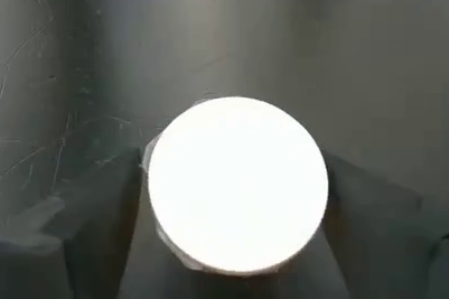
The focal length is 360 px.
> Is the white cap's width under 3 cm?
nope
